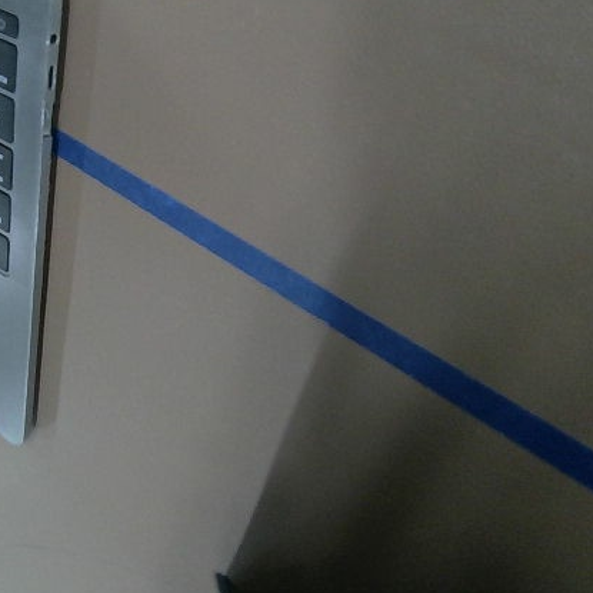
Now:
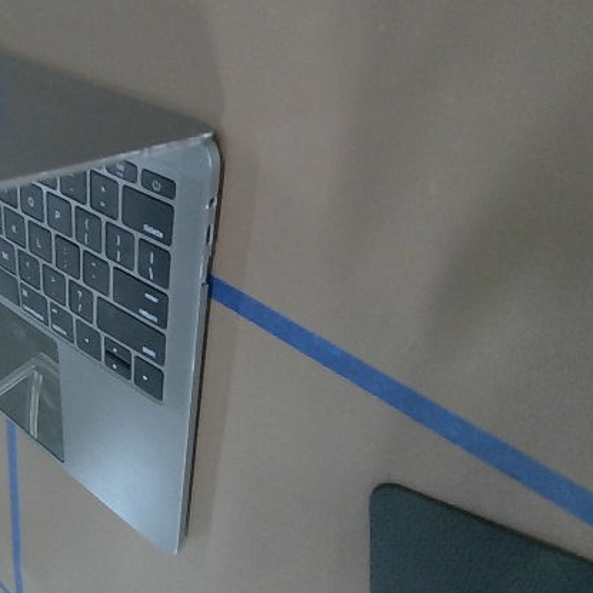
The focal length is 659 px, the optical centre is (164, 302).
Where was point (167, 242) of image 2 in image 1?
[12, 88]
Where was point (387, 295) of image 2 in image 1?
[214, 130]
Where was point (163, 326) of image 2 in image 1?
[8, 186]
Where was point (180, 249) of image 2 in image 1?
[24, 95]
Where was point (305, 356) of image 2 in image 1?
[140, 209]
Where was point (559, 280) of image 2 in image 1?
[363, 96]
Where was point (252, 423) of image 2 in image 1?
[93, 291]
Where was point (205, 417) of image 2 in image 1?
[51, 291]
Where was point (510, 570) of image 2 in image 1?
[317, 418]
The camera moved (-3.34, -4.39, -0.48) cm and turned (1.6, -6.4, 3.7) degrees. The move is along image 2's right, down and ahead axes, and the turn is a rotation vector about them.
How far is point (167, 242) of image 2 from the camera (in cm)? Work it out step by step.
Match in image 1: (12, 88)
Lens distortion: small
With the camera's turn undone = (12, 88) rotated by (-1.6, 6.4, -3.7) degrees = (76, 120)
Shift in y = 120 - 242 = -122 px
Pixels from centre = 120 - 302 = -182 px
Depth = (focal length * move down - pixels from centre * move ahead) / shift = (659 * (-4.39) - (-182) * (-0.48)) / (-122) = (-2893.01 - 87.36) / (-122) = -2980.37 / (-122) = 24.4 cm
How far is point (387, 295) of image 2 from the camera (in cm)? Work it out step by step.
Match in image 1: (214, 130)
Lens distortion: small
With the camera's turn undone = (214, 130) rotated by (-1.6, 6.4, -3.7) degrees = (278, 142)
Shift in y = 142 - 295 = -153 px
Pixels from centre = 142 - 302 = -160 px
Depth = (focal length * move down - pixels from centre * move ahead) / shift = (659 * (-4.39) - (-160) * (-0.48)) / (-153) = (-2893.01 - 76.8) / (-153) = -2969.81 / (-153) = 19.4 cm
